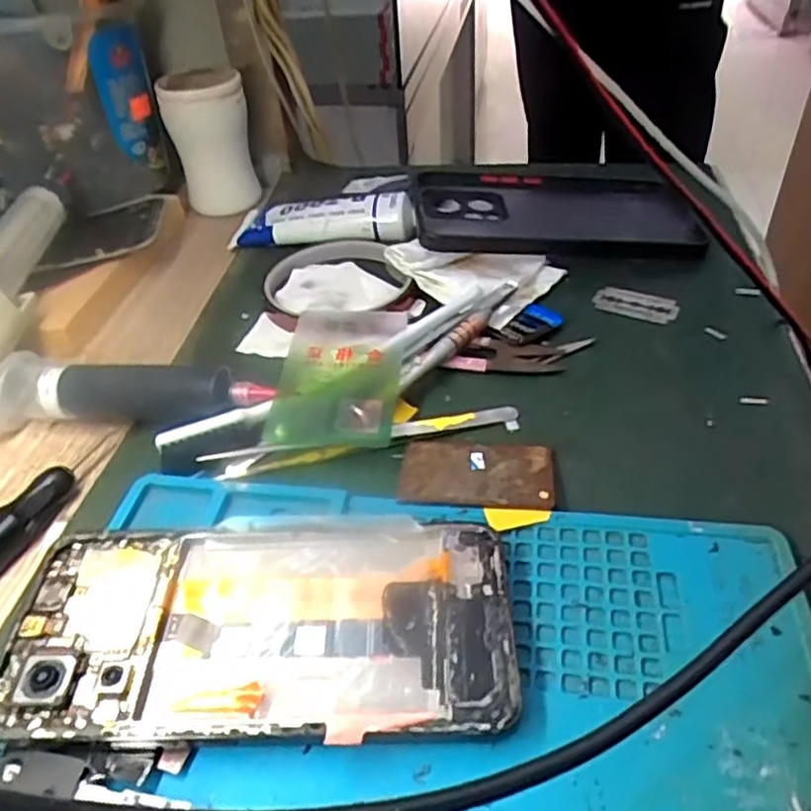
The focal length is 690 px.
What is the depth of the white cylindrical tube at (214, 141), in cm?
46.2
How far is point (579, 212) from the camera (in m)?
0.399
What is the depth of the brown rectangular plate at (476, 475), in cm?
27.5
